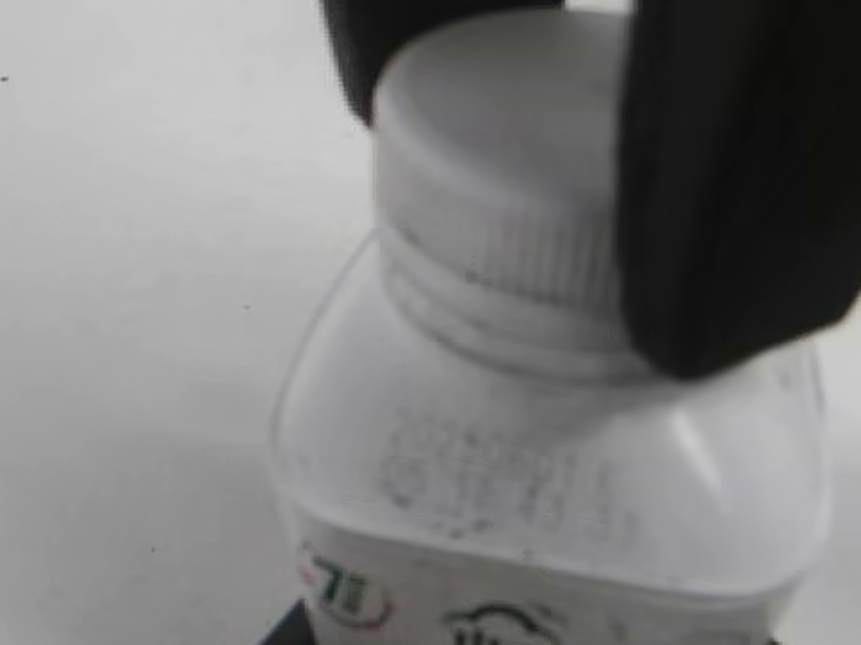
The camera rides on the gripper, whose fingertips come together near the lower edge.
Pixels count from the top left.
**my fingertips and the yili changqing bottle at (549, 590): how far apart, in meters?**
0.046 m

